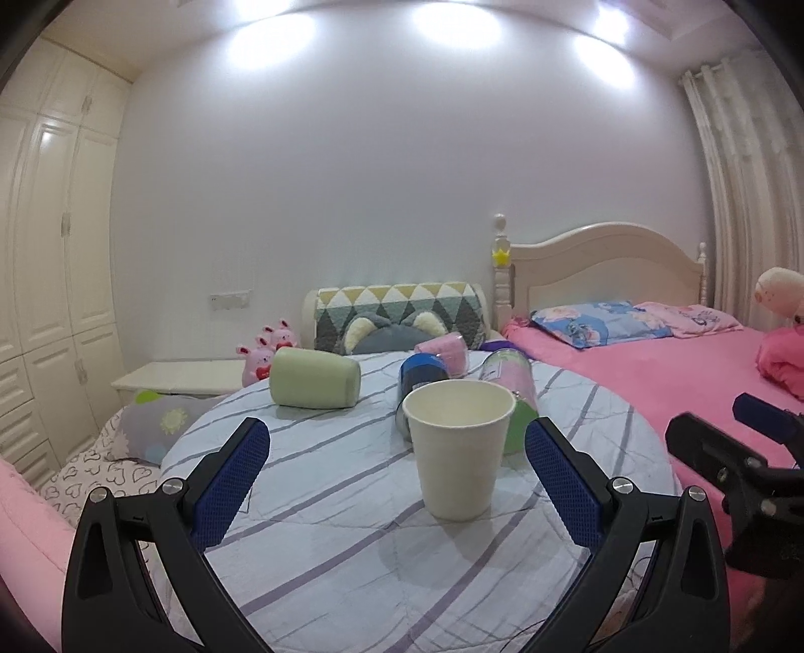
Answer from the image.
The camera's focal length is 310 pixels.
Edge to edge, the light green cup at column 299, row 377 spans 0.07m.
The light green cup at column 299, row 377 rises 0.07m from the table.
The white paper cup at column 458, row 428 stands 0.08m high.
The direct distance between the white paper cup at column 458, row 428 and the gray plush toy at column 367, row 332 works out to 0.94m.
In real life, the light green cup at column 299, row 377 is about 0.11m long.
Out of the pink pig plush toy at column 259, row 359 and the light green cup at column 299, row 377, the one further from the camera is the pink pig plush toy.
